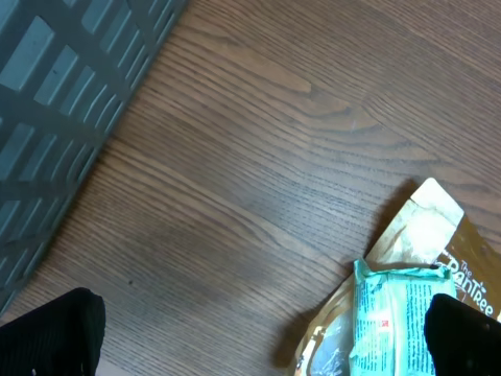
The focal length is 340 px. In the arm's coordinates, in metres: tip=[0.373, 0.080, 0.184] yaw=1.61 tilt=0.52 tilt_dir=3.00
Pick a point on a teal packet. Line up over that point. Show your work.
Teal packet: pixel (394, 292)
Spot straight below the gripper: (238, 240)
Gap right in the image ≈ 0.114 m
Gap up in the image ≈ -0.034 m
Image right, in the arm's axes = (cos(yaw), sin(yaw)) = (cos(1.61), sin(1.61)) = (-0.039, 0.999)
Image up, in the arm's axes = (-sin(yaw), cos(yaw)) = (-0.999, -0.039)
Move = gap right × image right + gap up × image up = 0.114 × (-0.039, 0.999) + (-0.034) × (-0.999, -0.039) = (0.030, 0.115) m
New position = tip + move = (0.373, 0.080) + (0.030, 0.115) = (0.403, 0.195) m
Distance to move = √(0.030² + 0.115²) = 0.119 m
Lined up already (within 0.02 m)? 0.119 ≥ 0.02, so no
